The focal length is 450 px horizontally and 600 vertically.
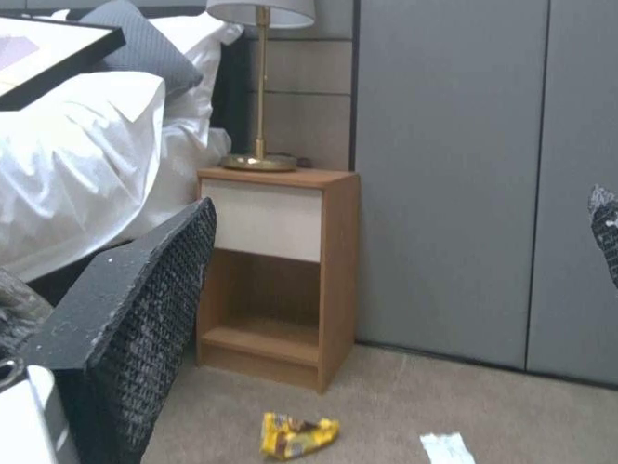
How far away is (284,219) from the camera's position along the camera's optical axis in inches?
43.53

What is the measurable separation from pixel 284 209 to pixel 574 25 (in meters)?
0.847

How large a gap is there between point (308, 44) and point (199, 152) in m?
0.423

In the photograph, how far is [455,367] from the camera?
1.261 meters

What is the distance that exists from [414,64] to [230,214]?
0.604 meters

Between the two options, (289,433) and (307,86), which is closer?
(289,433)

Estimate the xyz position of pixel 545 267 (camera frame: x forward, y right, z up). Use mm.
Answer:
(1181, 652, -75)

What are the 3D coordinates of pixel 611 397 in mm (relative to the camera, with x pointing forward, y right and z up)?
(1112, 792, -329)

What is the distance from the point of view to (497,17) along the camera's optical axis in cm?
117.3

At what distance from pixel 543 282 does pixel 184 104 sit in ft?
3.370

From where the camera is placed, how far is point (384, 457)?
37.12 inches

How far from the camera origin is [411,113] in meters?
1.275

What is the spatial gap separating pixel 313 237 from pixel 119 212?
0.414 metres

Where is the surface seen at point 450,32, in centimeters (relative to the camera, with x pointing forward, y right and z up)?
(122.2, 39.9, 42.4)

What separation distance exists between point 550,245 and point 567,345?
214 millimetres

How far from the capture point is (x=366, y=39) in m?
1.306

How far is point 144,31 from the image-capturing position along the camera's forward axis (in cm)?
119.0

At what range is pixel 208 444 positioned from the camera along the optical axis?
98.9 centimetres

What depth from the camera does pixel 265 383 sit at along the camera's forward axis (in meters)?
1.204
